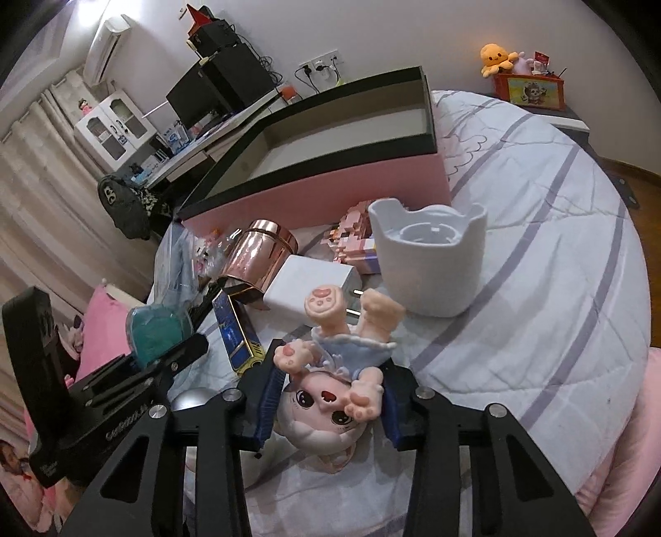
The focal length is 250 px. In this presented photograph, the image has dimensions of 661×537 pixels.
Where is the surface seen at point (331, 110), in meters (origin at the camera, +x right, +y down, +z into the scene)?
(0.009, -0.257, 0.319)

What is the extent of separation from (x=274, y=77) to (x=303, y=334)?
1.598 m

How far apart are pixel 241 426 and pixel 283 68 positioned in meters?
1.639

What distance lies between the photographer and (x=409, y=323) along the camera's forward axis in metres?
0.127

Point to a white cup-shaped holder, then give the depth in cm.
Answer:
(429, 256), 9.6 cm

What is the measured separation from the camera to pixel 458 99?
0.778 ft

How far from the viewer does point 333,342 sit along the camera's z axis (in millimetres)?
95

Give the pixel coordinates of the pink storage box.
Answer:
[330, 190]

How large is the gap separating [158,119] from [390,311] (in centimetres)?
264.3

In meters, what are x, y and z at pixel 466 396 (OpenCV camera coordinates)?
(0.062, 0.050, 0.092)

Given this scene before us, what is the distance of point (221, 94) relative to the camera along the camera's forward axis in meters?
0.972

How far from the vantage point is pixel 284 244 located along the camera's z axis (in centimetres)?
17.8

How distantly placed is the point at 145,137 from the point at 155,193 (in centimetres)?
73.9

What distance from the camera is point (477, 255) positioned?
0.092 metres

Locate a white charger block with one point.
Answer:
[310, 284]

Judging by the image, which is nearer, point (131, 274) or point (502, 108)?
point (502, 108)

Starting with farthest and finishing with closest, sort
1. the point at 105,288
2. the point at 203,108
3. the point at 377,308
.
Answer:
the point at 203,108
the point at 105,288
the point at 377,308

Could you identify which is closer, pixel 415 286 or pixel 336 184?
pixel 415 286

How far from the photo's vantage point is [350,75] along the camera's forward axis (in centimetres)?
102.3

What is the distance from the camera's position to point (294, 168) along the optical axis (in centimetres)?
16.5
